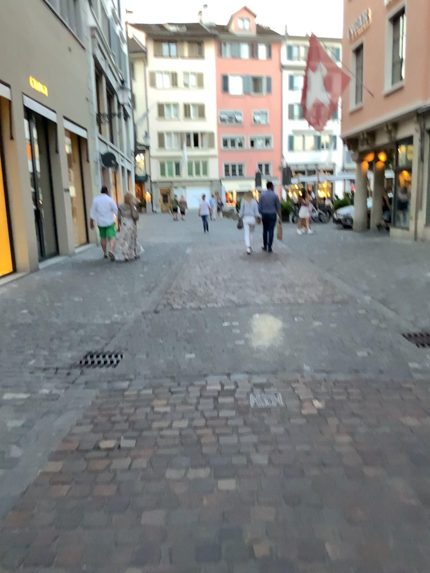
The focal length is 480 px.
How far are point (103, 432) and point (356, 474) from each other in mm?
1441

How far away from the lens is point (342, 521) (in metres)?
1.92

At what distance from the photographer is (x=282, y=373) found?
3.65 m

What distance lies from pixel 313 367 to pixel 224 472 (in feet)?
5.39

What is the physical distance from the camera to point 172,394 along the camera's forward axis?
334cm

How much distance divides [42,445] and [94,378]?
106 centimetres

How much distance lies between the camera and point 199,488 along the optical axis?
7.19ft

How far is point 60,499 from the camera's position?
7.15ft

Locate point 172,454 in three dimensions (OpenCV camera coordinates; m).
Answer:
(-0.22, 0.92, 2.50)

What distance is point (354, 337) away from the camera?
442 cm

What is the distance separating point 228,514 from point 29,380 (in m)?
2.32

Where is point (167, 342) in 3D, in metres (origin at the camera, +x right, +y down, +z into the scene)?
(-0.44, 0.60, 4.55)

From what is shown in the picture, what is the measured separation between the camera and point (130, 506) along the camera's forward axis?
2086 mm

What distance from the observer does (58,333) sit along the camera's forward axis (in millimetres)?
4957

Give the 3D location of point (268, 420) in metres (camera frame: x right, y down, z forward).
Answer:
(0.33, 0.84, 2.85)

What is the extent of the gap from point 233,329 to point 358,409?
2.01m

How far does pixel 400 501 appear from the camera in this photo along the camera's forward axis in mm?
2049
